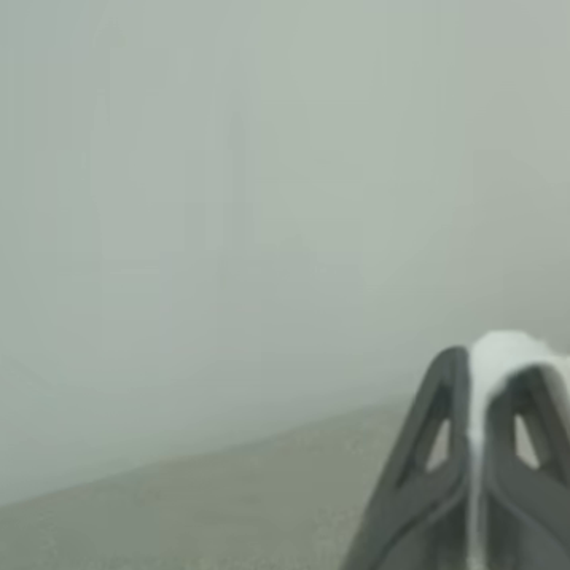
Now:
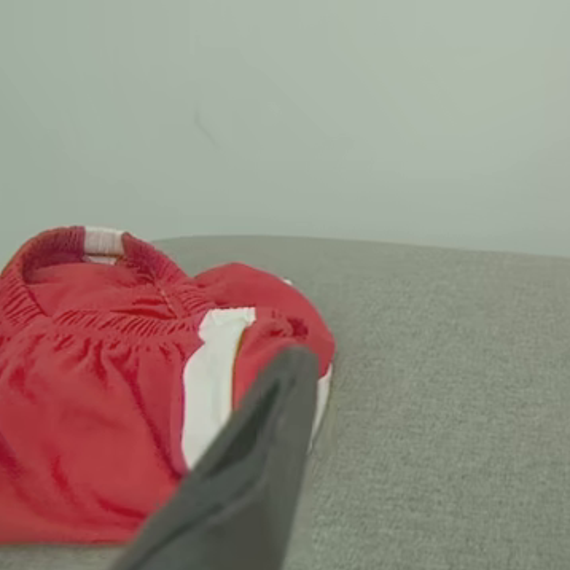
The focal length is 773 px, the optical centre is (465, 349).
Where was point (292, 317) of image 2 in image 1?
out of view
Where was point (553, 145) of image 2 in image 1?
[232, 304]
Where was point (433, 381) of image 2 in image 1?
out of view
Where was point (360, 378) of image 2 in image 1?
out of view
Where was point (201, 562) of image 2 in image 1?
on the gripper
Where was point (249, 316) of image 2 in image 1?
out of view
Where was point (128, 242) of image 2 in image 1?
out of view
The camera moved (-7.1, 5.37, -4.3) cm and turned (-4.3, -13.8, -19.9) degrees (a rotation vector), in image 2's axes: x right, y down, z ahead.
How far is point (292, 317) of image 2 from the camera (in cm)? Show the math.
Same point in image 1: out of view, so can't triangulate
Depth: about 32.8 cm
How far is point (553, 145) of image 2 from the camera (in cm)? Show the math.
Same point in image 1: (232, 304)
Lens distortion: small
With the camera's turn undone = (232, 304) rotated by (4.3, 13.8, 19.9) degrees = (458, 206)
Shift in x = 458 - 553 = -95 px
Pixels from centre = 458 - 465 = -7 px
Depth = (focal length * move right - pixels from centre * move ahead) / shift = (773 * (-7.1) - (-7) * (-4.3)) / (-95) = (-5488.3 - 30.1) / (-95) = -5518.4 / (-95) = 58.1 cm
